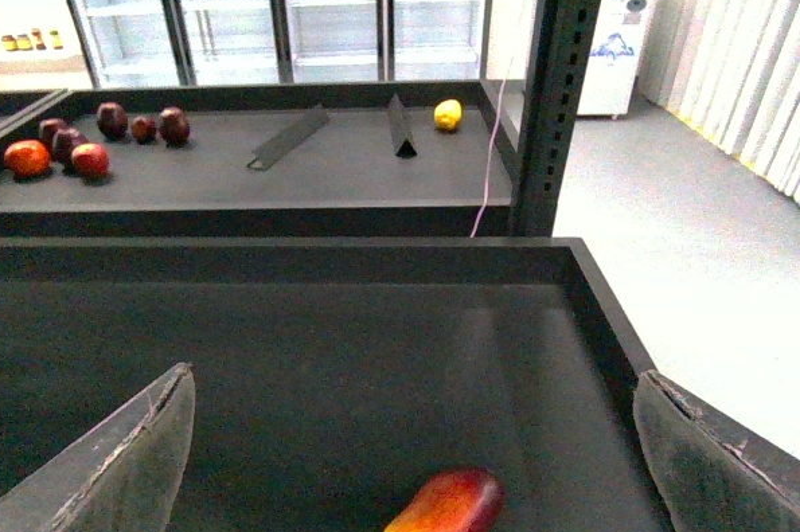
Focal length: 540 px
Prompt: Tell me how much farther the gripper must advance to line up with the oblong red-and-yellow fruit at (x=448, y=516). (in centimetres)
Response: 21.4 cm.

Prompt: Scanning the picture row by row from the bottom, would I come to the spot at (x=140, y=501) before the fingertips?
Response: Yes.

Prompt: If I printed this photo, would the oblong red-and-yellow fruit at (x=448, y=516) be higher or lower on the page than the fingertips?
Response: Lower.

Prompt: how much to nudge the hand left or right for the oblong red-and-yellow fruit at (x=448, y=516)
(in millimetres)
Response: Right: 59 mm.

